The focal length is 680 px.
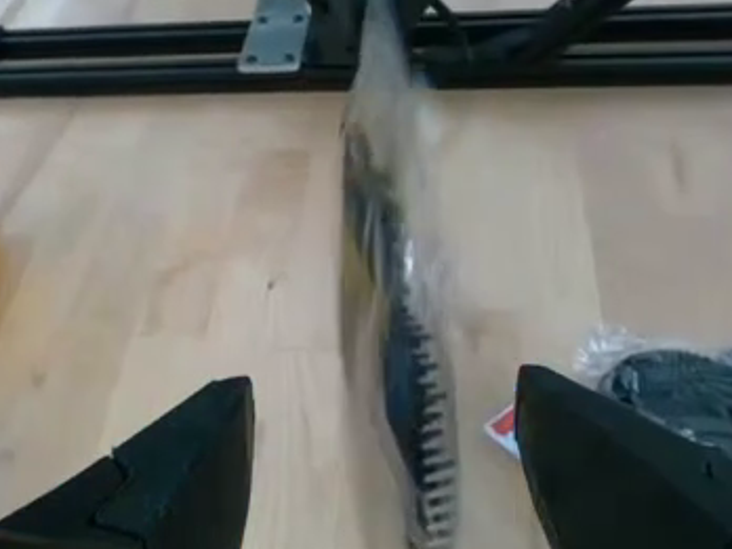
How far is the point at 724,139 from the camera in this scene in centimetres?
48.3

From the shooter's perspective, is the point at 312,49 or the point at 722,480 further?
the point at 312,49

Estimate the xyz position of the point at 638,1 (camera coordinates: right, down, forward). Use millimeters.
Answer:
(225, -227, 579)

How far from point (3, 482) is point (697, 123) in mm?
505

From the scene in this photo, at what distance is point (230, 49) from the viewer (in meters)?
0.564

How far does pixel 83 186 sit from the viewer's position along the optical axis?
19.68 inches

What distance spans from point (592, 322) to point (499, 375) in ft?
0.213

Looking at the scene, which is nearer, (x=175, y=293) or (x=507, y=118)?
(x=175, y=293)

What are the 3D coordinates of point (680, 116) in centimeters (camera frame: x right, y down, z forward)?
(22.2, -11.2, 49.9)

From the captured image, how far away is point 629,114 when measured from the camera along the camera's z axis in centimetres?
50.4

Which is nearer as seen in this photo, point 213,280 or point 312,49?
point 213,280

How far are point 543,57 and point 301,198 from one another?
0.212 m

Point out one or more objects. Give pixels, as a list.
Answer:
- pouch (400, 371)

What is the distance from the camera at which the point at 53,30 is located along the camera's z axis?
0.596 metres

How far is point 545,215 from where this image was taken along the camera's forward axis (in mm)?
452

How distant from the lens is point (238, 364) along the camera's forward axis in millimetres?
399

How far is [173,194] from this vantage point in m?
0.487

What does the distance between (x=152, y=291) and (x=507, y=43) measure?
315mm
